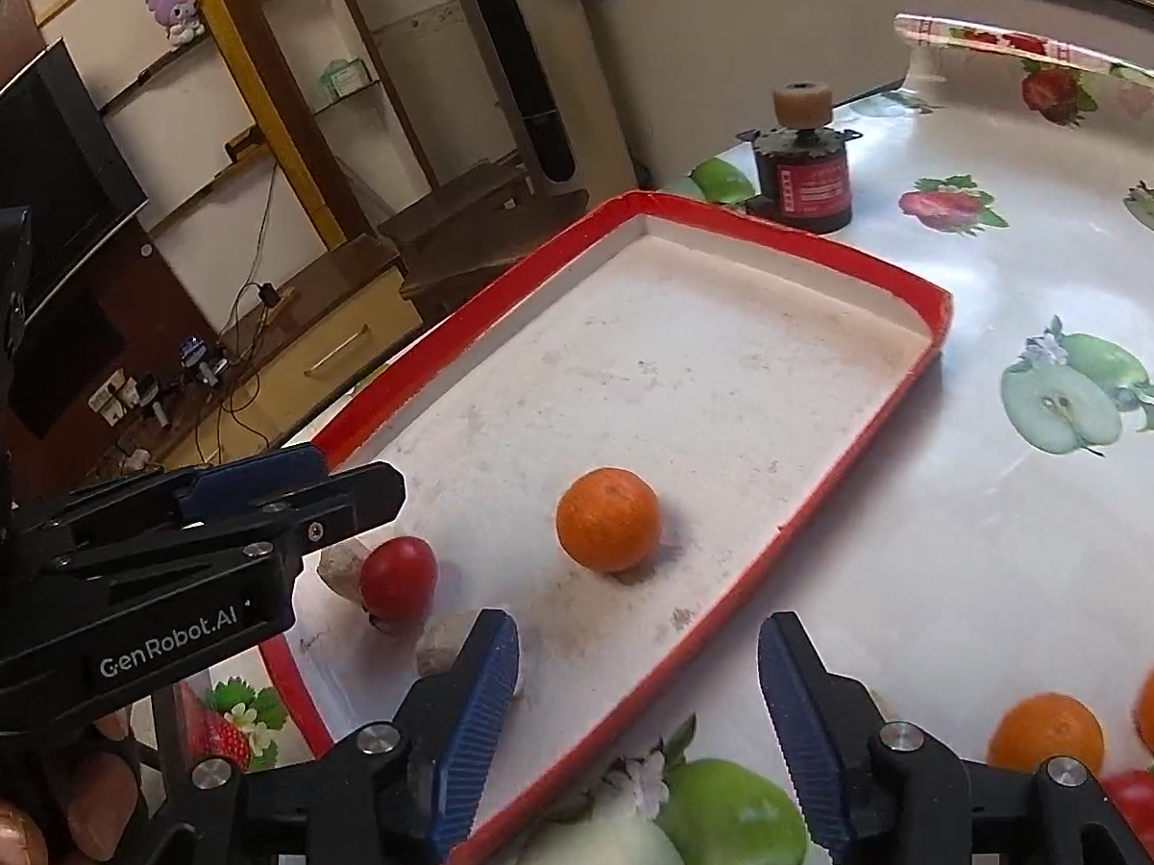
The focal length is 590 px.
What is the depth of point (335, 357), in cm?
157.7
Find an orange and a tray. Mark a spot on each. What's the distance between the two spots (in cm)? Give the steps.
Orange: at (610, 515), depth ≈ 19.5 cm
Tray: at (723, 355), depth ≈ 26.5 cm
Gap across the image ≈ 8.3 cm
Depth gap = 26.5 − 19.5 = 7.0 cm
Total distance = √(gap across the image² + depth gap²) = √(8.3² + 7.0²) = 10.9 cm
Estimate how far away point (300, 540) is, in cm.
13.2
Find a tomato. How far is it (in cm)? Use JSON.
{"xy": [397, 580], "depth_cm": 19.7}
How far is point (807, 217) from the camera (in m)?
0.319
